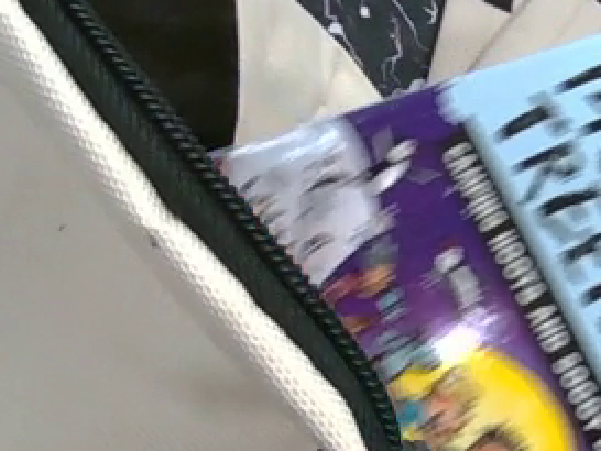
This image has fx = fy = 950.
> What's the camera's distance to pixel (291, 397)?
11.7 centimetres
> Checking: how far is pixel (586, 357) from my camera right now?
21.5 centimetres
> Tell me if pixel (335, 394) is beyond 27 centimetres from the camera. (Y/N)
N
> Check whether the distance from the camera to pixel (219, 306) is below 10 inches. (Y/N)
Y
